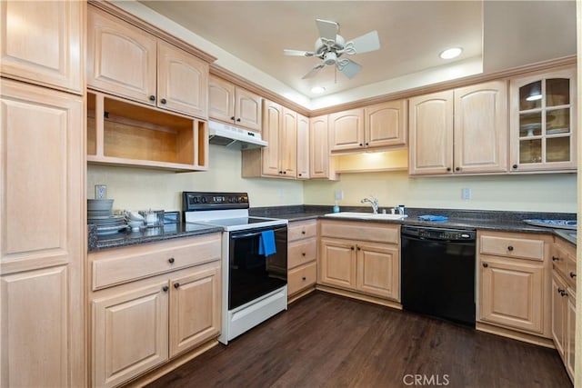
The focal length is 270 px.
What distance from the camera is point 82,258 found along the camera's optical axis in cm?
137

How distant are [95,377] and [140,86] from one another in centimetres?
172

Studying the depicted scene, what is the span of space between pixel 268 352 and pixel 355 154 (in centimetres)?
255

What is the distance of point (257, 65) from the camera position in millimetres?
3010

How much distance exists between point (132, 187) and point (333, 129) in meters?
2.40

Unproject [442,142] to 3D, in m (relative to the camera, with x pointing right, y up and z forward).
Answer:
(1.55, 0.53, 2.76)

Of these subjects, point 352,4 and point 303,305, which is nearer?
point 352,4

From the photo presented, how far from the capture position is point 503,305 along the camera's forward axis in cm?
218

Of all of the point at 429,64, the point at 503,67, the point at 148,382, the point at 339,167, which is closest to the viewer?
the point at 148,382

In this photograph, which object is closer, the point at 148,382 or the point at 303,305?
the point at 148,382

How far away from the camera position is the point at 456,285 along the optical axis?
2.36m

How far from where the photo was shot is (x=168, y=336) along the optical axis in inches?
68.1

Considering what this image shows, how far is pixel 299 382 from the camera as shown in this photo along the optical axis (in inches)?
66.1

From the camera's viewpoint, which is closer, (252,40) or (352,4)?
(352,4)

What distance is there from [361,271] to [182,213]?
75.1 inches

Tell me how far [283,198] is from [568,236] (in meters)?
2.72

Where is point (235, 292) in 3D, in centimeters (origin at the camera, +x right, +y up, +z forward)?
(-43, -77, 211)

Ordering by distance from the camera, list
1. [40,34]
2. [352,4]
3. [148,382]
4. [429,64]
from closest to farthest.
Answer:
[40,34]
[148,382]
[352,4]
[429,64]

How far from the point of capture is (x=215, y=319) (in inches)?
80.0

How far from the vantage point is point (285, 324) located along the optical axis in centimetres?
240

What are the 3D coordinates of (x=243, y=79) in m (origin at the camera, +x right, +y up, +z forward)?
(-0.47, 1.12, 2.65)

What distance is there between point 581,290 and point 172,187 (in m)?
2.47

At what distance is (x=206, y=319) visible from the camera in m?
1.96
